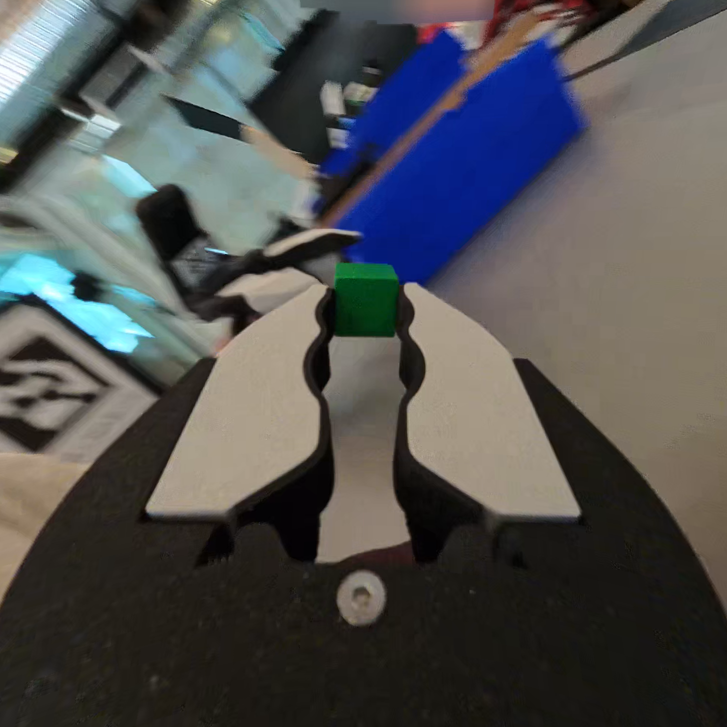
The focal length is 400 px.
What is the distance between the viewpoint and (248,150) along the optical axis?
15.353ft

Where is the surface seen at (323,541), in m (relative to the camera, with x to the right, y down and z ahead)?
(-0.026, 0.112, 0.276)

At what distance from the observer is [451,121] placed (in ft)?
1.844

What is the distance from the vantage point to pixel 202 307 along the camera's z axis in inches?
12.30

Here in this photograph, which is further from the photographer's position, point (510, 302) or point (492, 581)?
point (510, 302)

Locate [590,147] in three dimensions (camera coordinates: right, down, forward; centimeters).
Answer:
(22.3, -21.4, 36.9)

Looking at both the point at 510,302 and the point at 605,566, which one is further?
the point at 510,302

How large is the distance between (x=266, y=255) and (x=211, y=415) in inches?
11.05

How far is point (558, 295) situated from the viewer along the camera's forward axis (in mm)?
262

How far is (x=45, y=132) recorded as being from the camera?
3.446 m

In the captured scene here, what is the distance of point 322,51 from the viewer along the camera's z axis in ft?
11.050

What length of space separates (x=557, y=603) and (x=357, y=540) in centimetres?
21.4

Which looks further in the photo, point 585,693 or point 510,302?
point 510,302

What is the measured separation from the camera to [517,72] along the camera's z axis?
36.7cm

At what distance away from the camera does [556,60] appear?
1.214 ft

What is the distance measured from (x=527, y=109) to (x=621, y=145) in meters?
0.108

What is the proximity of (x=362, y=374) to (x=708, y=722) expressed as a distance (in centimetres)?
36.2

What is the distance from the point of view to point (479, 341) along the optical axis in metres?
0.100

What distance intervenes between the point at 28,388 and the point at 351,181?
2.173 ft

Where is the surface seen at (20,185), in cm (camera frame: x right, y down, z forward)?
(-327.2, -172.8, 370.8)
